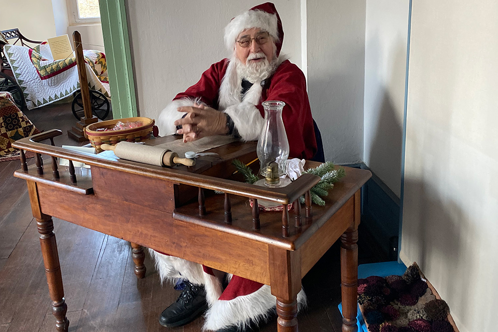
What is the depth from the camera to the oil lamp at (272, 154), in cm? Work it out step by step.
Opposite edges: (278, 100), (268, 209)
True size parallel to the image plane ≈ 32.4 cm
Size in the image = sqrt((278 - 268)^2 + (209 - 100)^2) = 109 px
Focal length ≈ 450 px
Depth = focal length * true size / size in the image = 450 * 32.4 / 109 = 133.8 cm
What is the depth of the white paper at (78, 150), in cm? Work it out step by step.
Opposite edges: (61, 147), (94, 151)
True size parallel to the image plane ≈ 12.1 cm
Size in the image = sqrt((94 - 61)^2 + (151 - 147)^2) = 33 px
Depth = focal length * true size / size in the image = 450 * 12.1 / 33 = 165.0 cm
